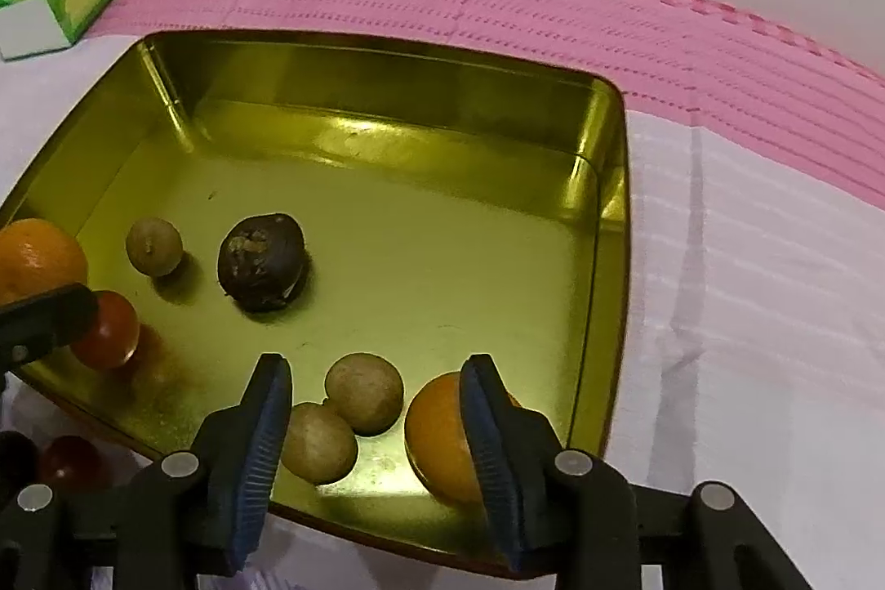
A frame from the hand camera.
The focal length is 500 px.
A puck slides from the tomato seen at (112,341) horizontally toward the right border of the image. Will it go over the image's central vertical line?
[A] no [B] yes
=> [B] yes
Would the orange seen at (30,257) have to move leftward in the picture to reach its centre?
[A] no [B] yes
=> [A] no
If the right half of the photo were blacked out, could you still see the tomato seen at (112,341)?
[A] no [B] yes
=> [B] yes
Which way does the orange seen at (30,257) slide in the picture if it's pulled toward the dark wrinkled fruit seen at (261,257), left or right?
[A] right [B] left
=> [A] right
